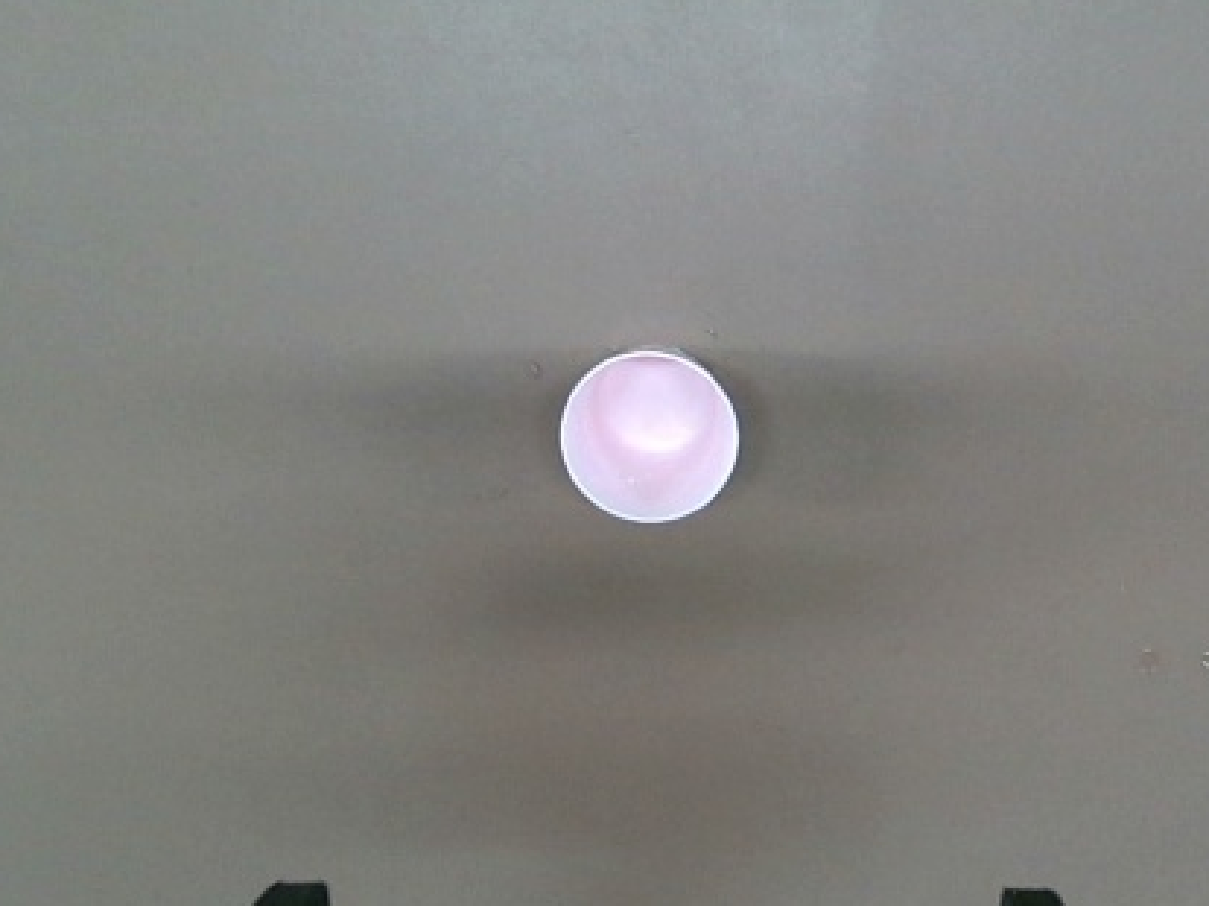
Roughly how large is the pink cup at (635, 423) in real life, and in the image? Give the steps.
Physical size ≈ 8.5 cm
Edge pixels: (586, 374), (712, 500)
Size in the image = sqrt((712 - 586)^2 + (500 - 374)^2) = 178 px
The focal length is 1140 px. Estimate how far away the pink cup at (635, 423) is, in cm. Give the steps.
Distance from the camera = focal length * physical size / size in the image = 1140 * 8.5 / 178 = 54.4 cm
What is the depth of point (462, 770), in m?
0.617
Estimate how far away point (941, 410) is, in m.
0.577
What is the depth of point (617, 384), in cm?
55.7
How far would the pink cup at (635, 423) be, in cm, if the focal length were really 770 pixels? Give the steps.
Distance from the camera = focal length * physical size / size in the image = 770 * 8.5 / 178 = 36.8 cm
